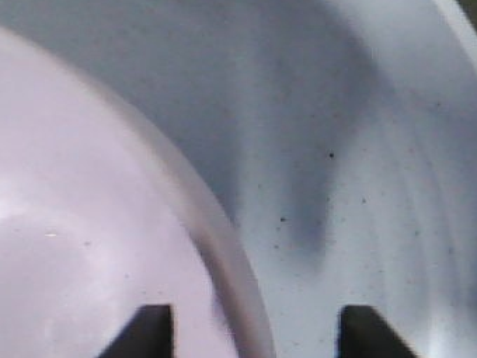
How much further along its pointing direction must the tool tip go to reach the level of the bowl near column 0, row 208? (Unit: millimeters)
40 millimeters
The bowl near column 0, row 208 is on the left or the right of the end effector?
Left
